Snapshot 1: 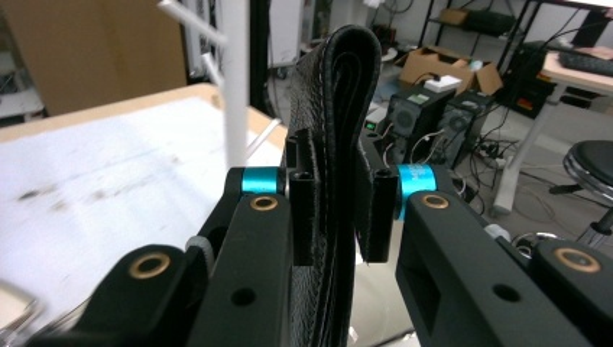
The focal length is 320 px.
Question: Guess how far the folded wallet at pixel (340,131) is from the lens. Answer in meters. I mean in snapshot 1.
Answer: ~0.106 m.

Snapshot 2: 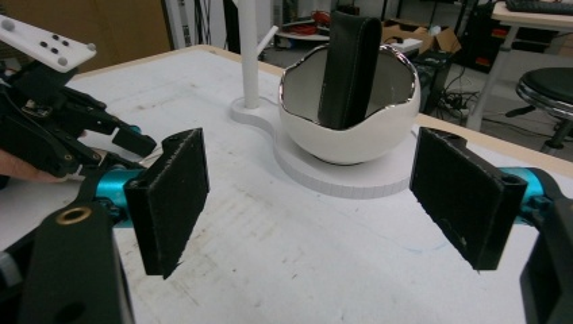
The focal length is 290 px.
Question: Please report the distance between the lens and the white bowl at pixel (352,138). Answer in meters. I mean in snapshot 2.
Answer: ~0.245 m.

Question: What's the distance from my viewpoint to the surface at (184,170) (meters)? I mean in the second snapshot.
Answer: ~0.090 m.

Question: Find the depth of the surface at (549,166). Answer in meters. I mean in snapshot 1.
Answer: ~1.738 m.

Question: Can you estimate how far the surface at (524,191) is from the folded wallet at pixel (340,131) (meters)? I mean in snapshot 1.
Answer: ~1.777 m.

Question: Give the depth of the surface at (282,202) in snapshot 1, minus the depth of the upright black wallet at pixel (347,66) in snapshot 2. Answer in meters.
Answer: -0.164 m.

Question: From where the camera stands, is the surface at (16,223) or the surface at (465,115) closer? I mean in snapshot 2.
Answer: The surface at (16,223).

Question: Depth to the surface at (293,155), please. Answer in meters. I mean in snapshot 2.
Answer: ~0.309 m.

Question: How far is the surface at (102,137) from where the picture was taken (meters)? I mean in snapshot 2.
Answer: ~0.357 m.

